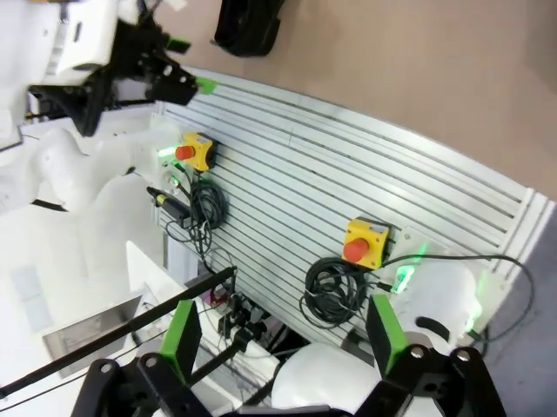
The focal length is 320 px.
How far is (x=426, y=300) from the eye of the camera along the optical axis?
437 millimetres

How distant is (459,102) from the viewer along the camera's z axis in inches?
13.32

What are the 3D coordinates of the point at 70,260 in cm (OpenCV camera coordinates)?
(-141.5, 30.9, 180.8)

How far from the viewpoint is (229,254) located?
2.993ft

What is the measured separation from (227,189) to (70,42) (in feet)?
2.104

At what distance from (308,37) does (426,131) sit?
0.747 feet

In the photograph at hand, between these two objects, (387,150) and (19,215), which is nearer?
(387,150)

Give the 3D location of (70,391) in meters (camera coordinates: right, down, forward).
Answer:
(-1.349, 1.138, 1.484)

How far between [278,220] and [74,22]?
0.617 m

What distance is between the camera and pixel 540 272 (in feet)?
3.304

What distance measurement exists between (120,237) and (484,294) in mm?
2245

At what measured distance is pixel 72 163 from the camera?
0.600 meters

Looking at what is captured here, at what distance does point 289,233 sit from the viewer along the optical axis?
751 millimetres

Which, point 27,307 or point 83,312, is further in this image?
point 83,312

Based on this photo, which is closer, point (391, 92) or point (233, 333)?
point (391, 92)

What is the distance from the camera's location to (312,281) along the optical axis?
70.4 cm

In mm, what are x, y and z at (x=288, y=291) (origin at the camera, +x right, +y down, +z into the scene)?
(22, 200, 809)

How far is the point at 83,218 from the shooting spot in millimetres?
1782

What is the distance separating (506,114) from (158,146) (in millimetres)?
808

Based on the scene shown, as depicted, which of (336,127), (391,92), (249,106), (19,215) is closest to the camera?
(391,92)

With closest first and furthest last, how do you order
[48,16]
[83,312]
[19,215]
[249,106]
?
[48,16] → [249,106] → [19,215] → [83,312]

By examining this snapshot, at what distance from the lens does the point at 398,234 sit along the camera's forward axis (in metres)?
0.582

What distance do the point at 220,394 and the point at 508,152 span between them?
1145 millimetres
